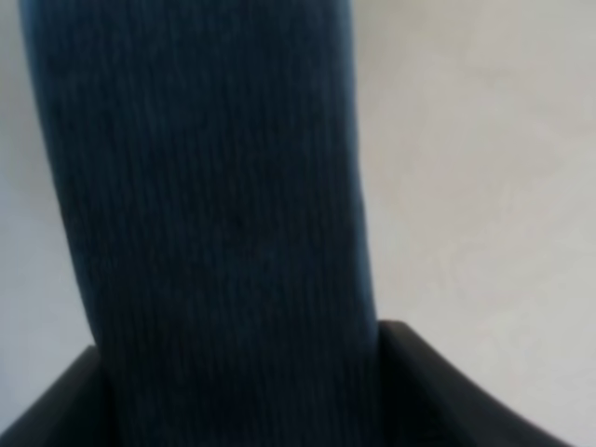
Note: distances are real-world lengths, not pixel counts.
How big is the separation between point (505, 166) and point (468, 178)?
0.063 ft

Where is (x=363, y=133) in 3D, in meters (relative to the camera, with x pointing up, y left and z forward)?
(0.048, -0.028, 0.269)

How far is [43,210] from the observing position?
0.25 meters

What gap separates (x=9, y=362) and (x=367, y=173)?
0.18 meters

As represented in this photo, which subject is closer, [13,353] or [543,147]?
[13,353]

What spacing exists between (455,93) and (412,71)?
0.079 feet

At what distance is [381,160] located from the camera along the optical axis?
0.891 ft

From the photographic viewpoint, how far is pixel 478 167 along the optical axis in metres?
0.28

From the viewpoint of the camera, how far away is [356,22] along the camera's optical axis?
0.871 ft

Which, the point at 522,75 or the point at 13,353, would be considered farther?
the point at 522,75

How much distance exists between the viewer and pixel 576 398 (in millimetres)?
295

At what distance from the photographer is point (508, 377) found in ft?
0.95

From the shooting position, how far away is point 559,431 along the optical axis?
29.5 cm

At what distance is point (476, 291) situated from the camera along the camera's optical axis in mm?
283

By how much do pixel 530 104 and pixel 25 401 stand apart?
0.27 meters

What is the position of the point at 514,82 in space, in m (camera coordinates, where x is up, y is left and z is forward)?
(0.074, -0.102, 0.278)

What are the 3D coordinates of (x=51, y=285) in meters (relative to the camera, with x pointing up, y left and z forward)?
(-0.022, 0.111, 0.254)

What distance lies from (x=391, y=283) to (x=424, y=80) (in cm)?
9.8

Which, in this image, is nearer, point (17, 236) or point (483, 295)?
point (17, 236)

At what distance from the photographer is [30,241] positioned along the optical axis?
251mm

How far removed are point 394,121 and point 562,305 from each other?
0.414ft
